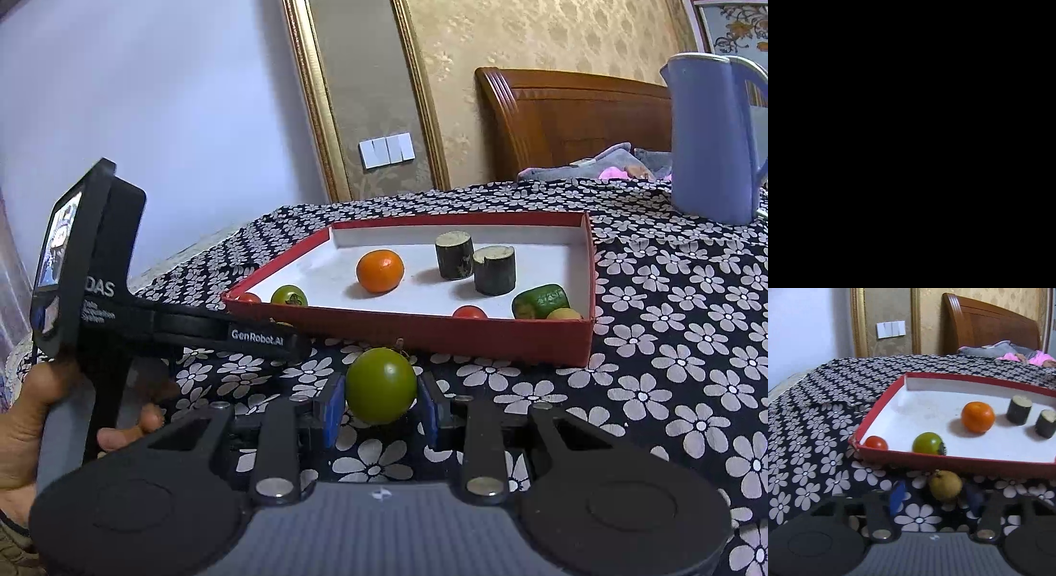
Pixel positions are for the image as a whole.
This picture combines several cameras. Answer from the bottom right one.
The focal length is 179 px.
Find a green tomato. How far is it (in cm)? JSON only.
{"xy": [929, 443], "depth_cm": 17.1}
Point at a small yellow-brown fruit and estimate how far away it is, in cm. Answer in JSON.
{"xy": [944, 484], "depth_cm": 13.5}
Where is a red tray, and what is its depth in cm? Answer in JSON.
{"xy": [987, 463], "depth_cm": 15.2}
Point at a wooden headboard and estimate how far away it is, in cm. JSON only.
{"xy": [987, 328], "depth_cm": 120.7}
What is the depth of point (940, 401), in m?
0.290
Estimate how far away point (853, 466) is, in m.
0.178
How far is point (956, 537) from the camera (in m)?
0.061
